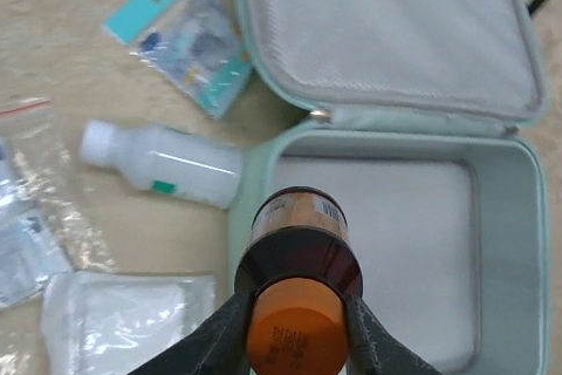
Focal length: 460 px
Quick one: is the white bottle seen at (164, 159) under 25 millimetres wide? Return a boolean.
false
What is the maximum extent of the white bottle seen at (164, 159)? Reply in plain English.
98 millimetres.
What is the distance between the camera and the blue-printed packet? Reply in plain English.
324 millimetres or so.
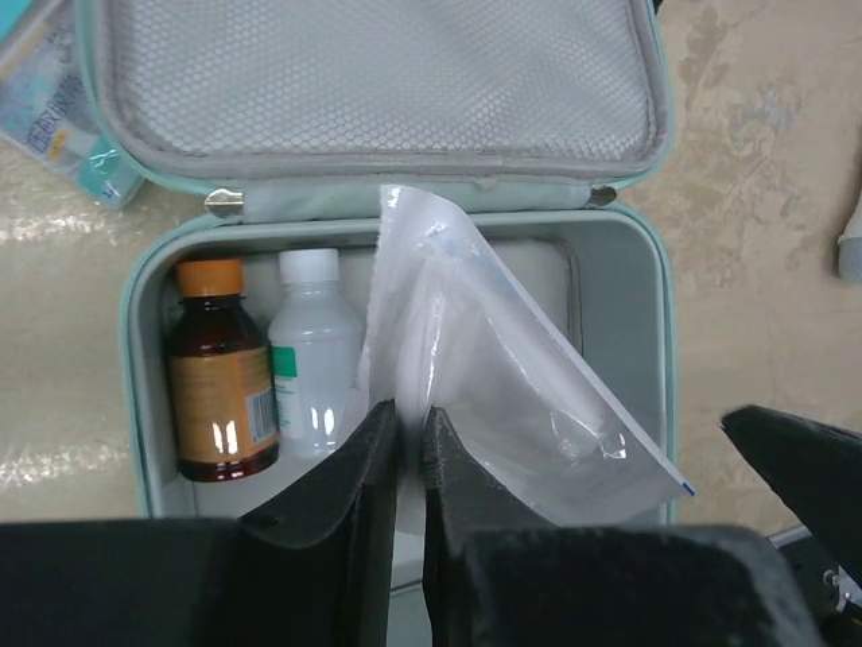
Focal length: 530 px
Quick one: is the orange cap under 40 millimetres wide? Return a boolean.
true
What is the maximum extent of the amber bottle seen at (220, 371)? Reply in plain English.
97 millimetres.
What is the distance between the camera and the orange cap? Reply in plain English.
229 millimetres or so.
